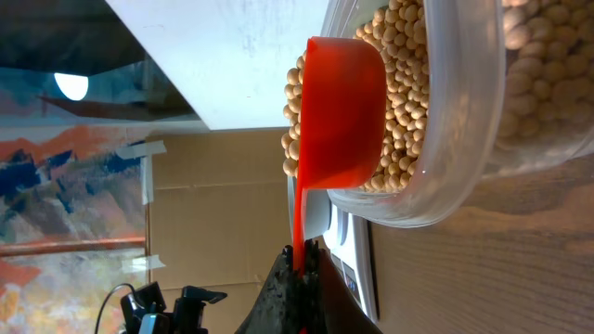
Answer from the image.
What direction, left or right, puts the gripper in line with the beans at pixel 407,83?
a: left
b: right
b

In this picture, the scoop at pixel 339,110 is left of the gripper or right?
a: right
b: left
a

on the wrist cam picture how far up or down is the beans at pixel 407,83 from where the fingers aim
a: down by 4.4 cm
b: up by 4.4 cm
b

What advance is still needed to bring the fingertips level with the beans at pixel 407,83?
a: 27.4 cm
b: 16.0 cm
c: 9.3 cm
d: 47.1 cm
c

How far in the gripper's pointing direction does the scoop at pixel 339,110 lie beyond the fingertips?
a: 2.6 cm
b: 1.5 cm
a

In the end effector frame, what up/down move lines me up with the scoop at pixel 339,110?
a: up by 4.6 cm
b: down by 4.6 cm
a

